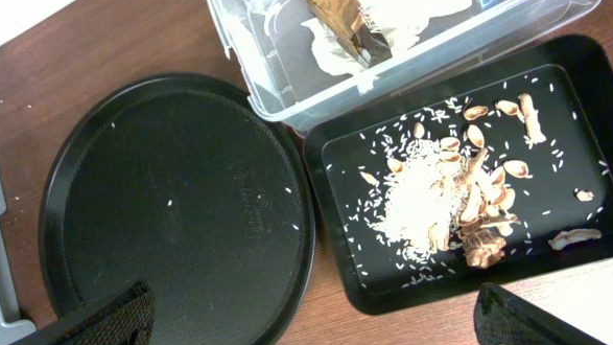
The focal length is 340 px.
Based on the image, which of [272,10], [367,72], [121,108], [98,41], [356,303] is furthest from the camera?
[98,41]

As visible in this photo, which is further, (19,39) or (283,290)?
(19,39)

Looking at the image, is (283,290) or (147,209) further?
(147,209)

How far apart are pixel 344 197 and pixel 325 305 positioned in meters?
0.12

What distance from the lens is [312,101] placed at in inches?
10.61

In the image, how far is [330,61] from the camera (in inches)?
14.36

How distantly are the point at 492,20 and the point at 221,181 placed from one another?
30.5 centimetres

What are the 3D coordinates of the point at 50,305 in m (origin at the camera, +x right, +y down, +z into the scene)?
(-0.336, 0.175, 0.446)

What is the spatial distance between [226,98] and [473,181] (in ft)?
0.93

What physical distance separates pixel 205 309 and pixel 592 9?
0.50 m

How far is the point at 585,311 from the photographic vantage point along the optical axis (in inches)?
11.57

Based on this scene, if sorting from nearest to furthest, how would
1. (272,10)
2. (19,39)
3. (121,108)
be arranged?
(272,10)
(121,108)
(19,39)

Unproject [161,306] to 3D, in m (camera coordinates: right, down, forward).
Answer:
(-0.172, 0.159, 0.402)

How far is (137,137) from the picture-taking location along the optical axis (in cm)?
43.2

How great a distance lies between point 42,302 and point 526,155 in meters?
0.60

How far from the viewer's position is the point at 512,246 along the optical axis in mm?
311

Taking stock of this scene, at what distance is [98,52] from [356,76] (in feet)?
1.29

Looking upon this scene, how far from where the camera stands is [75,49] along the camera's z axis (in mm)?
479

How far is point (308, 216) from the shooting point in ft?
1.18

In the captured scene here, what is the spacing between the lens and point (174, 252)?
403mm

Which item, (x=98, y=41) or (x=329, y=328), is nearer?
(x=329, y=328)

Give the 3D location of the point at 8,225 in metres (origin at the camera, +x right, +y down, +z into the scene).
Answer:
(-0.416, 0.074, 0.477)

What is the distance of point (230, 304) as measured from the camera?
1.248 ft
